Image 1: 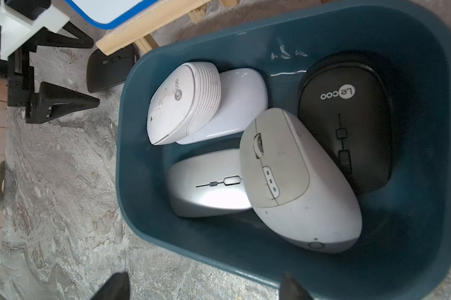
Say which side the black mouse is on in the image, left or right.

right

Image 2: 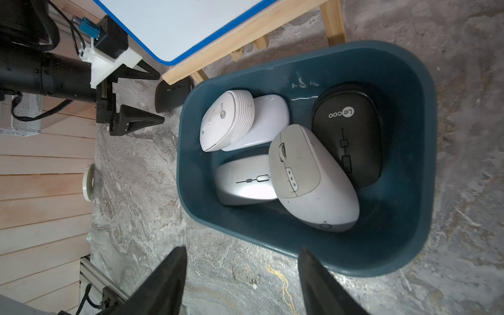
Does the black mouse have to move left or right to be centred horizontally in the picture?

left

